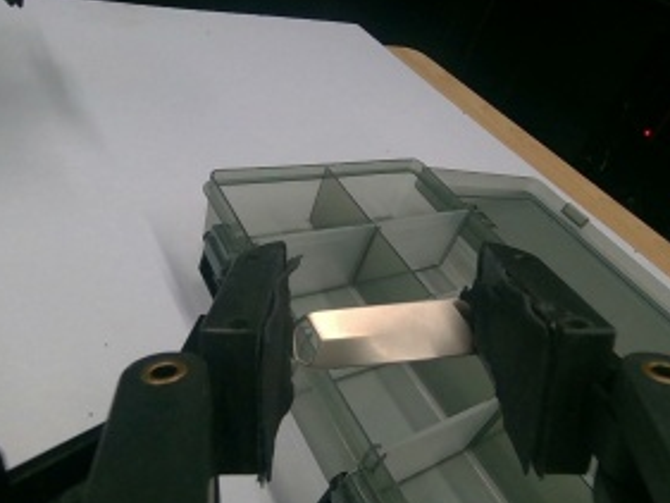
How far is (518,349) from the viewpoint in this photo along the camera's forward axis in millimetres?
77

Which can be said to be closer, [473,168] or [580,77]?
[473,168]

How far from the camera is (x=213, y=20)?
0.50 metres

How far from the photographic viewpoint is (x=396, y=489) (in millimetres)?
147

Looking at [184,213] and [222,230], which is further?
[184,213]

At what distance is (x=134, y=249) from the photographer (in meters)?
0.25

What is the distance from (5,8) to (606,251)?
1.577 ft

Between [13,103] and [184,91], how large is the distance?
0.366 feet

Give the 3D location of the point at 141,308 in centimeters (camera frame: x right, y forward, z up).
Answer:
(-8.3, 22.4, -2.5)

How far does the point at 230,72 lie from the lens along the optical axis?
0.42m

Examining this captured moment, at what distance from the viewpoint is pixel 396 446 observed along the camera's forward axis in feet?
0.52

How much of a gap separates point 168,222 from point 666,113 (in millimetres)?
1921

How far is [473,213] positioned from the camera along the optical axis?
0.28m

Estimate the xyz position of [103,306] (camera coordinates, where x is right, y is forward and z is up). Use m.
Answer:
(-0.098, 0.220, -0.023)

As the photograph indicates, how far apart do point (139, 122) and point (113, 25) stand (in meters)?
0.15

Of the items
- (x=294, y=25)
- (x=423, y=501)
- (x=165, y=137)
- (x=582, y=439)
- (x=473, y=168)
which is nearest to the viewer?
(x=582, y=439)

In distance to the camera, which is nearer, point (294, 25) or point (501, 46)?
point (294, 25)

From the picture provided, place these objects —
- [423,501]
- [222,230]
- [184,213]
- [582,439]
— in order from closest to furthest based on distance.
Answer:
[582,439]
[423,501]
[222,230]
[184,213]

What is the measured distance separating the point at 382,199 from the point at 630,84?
54.23 inches

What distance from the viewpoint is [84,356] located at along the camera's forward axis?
200 millimetres

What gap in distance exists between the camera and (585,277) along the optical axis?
0.33 meters

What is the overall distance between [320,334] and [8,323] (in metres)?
0.17

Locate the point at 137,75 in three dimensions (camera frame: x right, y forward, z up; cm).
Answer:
(-14.4, 37.5, 12.8)
